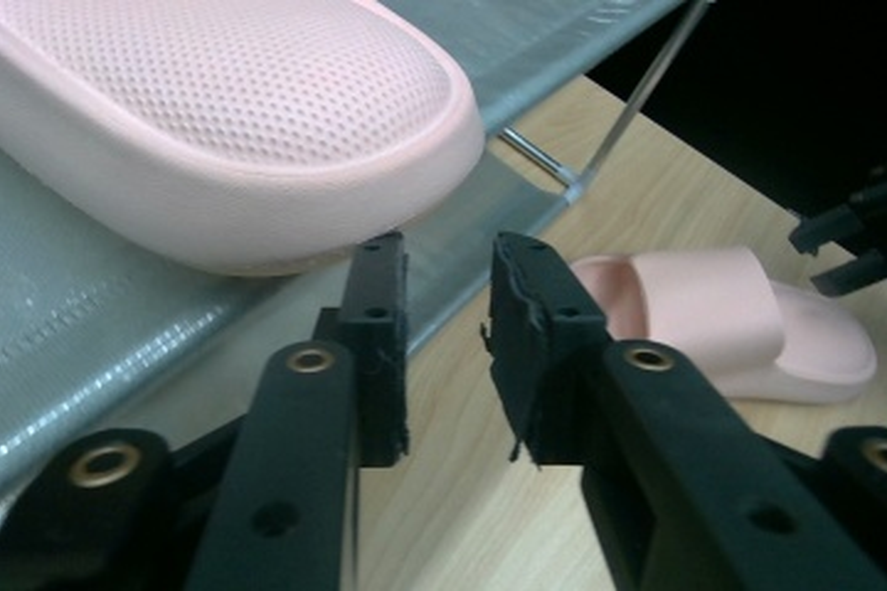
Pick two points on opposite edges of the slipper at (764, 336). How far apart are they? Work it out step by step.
Actual span ~ 20.1 cm
Endpoints: (607, 256), (864, 387)
Apparent span = sqrt((864 - 607)**2 + (387 - 256)**2) = 288 px
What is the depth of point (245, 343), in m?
0.31
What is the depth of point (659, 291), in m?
0.32
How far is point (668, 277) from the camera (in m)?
0.33
